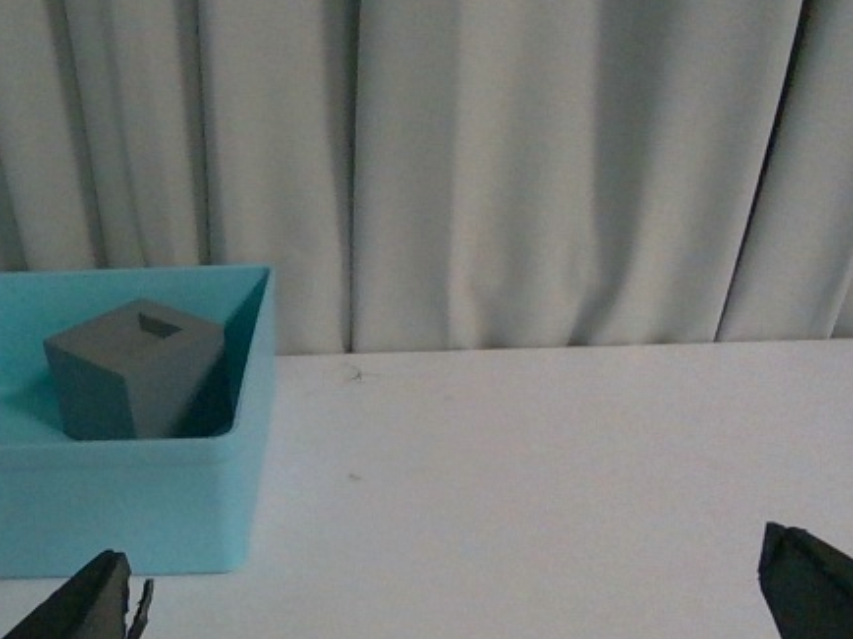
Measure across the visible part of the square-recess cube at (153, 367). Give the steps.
Physical size ≈ 12.0 cm
Edges: (52, 372), (225, 365)
Size in the image = √((225 - 52)² + (372 - 365)²) = 173 px
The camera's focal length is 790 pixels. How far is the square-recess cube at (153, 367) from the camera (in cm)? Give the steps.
Distance = focal length · physical size / size in the image = 790 · 12.0 / 173 = 54.8 cm
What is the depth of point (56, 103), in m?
0.577
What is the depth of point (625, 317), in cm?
67.9
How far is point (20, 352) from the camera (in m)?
0.641
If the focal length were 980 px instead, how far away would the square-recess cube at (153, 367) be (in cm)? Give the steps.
Distance = focal length · physical size / size in the image = 980 · 12.0 / 173 = 68.0 cm
